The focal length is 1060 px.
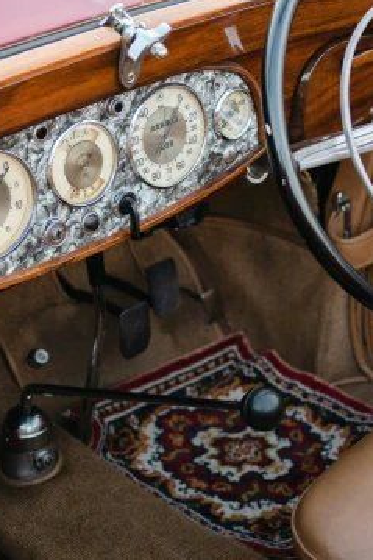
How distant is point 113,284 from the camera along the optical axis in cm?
225

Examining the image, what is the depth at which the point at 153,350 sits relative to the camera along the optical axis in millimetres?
2500

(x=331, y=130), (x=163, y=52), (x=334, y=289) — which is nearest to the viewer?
(x=163, y=52)

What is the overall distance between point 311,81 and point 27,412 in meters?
0.85

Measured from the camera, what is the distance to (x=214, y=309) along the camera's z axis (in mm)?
2593

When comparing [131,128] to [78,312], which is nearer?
[131,128]

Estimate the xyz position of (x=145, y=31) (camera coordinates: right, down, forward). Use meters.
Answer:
(-0.06, -0.34, 1.46)

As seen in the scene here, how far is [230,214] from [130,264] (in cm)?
27

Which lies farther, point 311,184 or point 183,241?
point 183,241

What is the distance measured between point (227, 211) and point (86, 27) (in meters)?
1.07

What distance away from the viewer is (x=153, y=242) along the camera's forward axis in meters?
2.57

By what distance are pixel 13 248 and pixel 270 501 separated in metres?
0.89

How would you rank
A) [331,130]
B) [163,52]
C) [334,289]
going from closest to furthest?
[163,52]
[331,130]
[334,289]

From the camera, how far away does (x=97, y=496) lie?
2069mm

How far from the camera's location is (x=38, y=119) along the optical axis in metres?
1.47

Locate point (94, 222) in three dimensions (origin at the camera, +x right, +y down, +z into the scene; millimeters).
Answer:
(-143, -89, 1647)

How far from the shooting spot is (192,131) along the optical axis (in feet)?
5.64

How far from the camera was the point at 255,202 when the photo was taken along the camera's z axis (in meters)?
2.46

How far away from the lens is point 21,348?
2336 mm

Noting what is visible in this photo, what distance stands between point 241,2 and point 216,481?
3.34 feet

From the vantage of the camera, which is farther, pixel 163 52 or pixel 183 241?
pixel 183 241

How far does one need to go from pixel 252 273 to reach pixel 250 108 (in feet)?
2.51

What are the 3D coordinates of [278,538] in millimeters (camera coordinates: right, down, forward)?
(180, 505, 2060)
